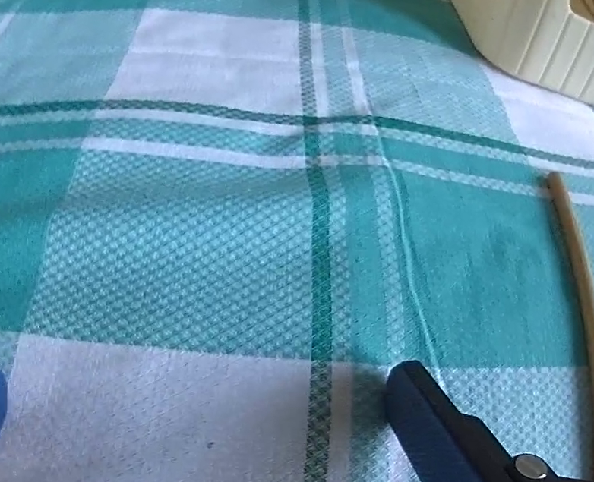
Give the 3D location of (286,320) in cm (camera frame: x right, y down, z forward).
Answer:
(-0.2, 2.1, 12.4)

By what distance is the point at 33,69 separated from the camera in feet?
0.566

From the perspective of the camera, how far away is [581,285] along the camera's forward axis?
14.8 centimetres

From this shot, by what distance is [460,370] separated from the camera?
4.88 inches

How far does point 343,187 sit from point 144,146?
0.227 feet

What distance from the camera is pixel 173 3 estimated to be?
21.8cm

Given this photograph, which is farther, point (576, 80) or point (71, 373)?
point (576, 80)

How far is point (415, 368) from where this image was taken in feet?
0.355

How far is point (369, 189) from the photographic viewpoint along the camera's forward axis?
157 mm

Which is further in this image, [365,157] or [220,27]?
[220,27]

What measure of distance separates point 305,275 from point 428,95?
113 millimetres

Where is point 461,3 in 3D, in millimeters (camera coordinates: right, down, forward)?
(109, -143, 253)

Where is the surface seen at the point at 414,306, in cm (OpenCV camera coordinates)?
(3.5, 1.9, 13.4)

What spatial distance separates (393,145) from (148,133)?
0.295 feet

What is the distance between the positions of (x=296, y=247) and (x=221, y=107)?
0.067 meters

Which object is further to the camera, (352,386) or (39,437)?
(352,386)

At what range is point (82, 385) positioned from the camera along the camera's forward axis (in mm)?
103

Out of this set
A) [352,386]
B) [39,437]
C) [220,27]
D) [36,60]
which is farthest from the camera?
[220,27]

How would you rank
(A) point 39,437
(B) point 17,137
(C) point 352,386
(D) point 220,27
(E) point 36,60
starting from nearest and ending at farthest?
1. (A) point 39,437
2. (C) point 352,386
3. (B) point 17,137
4. (E) point 36,60
5. (D) point 220,27

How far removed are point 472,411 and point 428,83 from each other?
0.146 meters

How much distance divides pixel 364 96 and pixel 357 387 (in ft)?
0.398

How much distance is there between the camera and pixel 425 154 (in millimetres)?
173

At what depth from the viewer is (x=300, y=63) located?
0.197 metres
